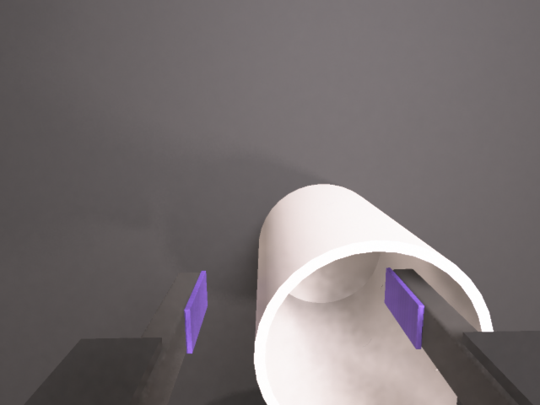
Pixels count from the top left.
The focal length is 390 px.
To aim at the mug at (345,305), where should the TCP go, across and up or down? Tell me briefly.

Shift it 1.3 inches to the right and 1.5 inches down.

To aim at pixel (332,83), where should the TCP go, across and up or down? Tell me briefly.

Shift it 0.9 inches to the right and 3.0 inches up.

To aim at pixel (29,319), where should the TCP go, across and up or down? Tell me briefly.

Shift it 5.6 inches to the left and 2.0 inches down.

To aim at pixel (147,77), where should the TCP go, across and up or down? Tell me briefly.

Shift it 2.7 inches to the left and 3.1 inches up.

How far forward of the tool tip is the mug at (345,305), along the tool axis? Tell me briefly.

2.5 inches in the pointing direction.

